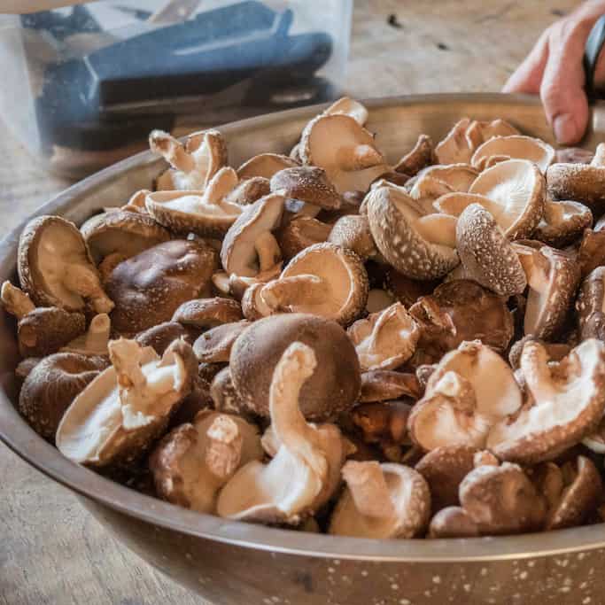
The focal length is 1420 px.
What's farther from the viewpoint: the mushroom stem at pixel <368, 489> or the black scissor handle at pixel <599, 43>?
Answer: The black scissor handle.
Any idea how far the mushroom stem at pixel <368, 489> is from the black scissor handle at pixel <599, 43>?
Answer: 0.40 metres.
